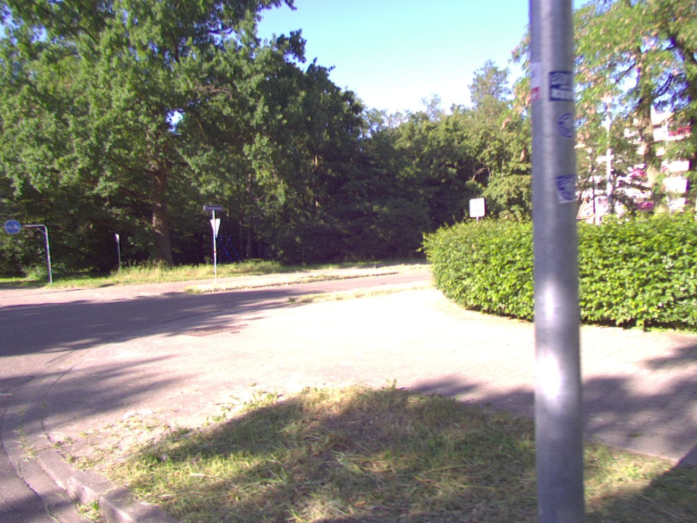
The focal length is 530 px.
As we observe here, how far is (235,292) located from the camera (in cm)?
2005

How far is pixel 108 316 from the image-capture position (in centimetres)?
1341

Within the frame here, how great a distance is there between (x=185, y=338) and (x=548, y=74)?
8.31 metres

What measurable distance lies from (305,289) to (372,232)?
16340 mm

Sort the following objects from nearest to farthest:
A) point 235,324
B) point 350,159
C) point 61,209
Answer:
point 235,324 → point 61,209 → point 350,159

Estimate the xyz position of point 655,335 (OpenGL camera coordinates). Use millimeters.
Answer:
(3765, -881, -6487)

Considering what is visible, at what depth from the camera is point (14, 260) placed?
39.0m

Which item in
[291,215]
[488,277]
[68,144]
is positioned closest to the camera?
[488,277]

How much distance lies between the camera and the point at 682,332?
6.53 meters

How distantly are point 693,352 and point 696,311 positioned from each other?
42.8 inches

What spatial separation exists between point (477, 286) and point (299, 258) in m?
28.6

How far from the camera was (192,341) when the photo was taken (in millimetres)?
8806

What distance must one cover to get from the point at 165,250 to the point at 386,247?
14.3 m

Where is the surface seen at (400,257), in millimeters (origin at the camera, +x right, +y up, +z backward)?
(3630, 299, -37183)

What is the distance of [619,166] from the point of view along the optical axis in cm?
6261

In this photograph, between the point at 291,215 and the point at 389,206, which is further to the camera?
the point at 291,215

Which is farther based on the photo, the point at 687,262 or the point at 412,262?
the point at 412,262

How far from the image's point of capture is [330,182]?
42086mm

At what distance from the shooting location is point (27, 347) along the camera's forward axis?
921 centimetres

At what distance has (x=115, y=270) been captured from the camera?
115 feet

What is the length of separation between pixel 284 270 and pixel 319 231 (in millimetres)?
6706

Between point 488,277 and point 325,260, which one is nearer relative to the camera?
point 488,277

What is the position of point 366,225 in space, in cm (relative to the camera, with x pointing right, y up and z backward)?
(121, 233, -3585)
